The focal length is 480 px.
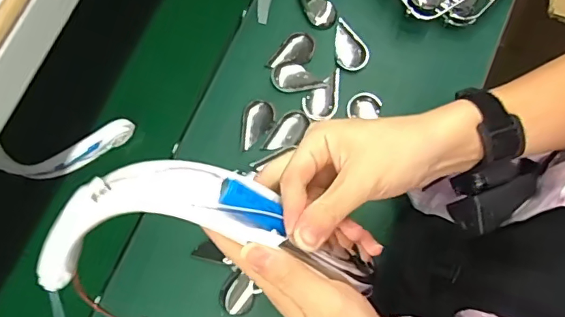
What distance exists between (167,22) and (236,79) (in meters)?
0.17

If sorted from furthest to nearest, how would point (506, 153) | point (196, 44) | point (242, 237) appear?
point (196, 44), point (506, 153), point (242, 237)

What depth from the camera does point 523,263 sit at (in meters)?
0.32

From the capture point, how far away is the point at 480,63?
0.79 m

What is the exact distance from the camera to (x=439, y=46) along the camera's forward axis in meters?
0.78

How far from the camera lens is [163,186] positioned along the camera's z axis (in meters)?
0.31

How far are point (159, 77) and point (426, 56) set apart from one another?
0.45 m

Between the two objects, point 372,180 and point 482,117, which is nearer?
point 372,180

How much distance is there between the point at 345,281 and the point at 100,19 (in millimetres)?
620

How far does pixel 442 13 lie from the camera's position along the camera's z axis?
0.72 meters

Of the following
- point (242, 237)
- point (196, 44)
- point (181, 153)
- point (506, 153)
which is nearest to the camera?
point (242, 237)

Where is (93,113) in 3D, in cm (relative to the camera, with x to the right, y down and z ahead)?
(-30.8, -7.5, 79.0)

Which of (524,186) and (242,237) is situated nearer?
(242,237)

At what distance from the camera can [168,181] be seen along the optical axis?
315mm

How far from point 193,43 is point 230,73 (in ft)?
0.45

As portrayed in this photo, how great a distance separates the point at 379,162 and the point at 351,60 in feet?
1.55

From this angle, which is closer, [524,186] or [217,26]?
[524,186]

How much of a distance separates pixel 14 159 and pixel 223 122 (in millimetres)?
315

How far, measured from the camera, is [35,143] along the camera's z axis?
744mm

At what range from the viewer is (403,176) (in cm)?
31.5

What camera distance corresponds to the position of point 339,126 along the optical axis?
33.6 centimetres

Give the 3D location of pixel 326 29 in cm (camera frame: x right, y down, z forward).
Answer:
(7.0, -20.8, 76.9)

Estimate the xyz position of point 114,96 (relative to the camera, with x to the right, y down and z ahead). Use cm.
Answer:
(-28.0, -10.4, 80.4)
